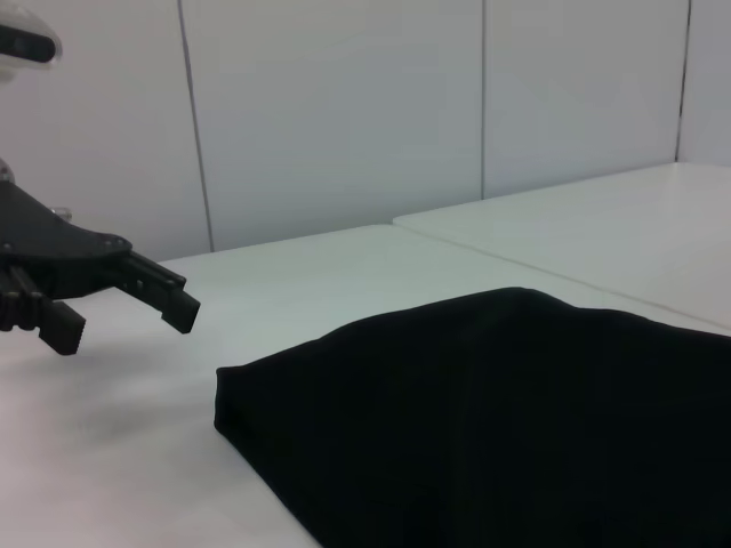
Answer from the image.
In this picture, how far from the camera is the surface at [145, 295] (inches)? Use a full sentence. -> From the lens, the surface at [145, 295] is about 17.5 inches away.
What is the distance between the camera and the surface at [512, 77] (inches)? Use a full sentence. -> From the lens, the surface at [512, 77] is about 37.7 inches away.
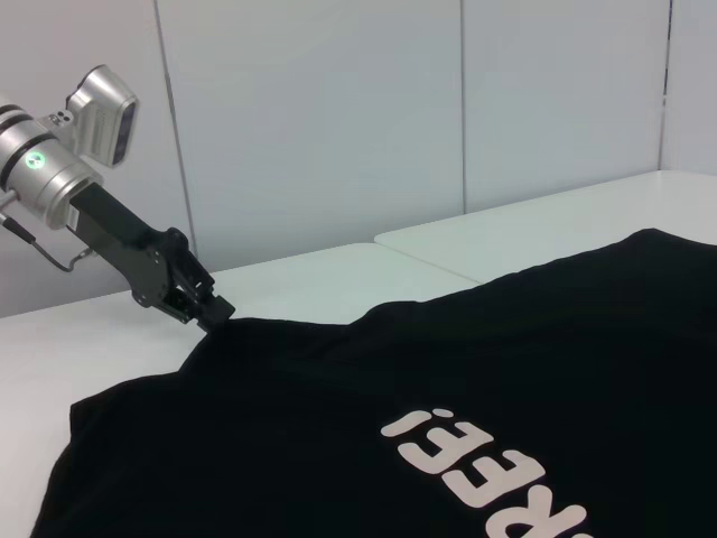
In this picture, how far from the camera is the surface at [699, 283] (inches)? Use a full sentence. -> From the lens, the surface at [699, 283] is about 25.2 inches away.
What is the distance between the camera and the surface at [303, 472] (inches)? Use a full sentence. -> From the lens, the surface at [303, 472] is about 15.6 inches away.
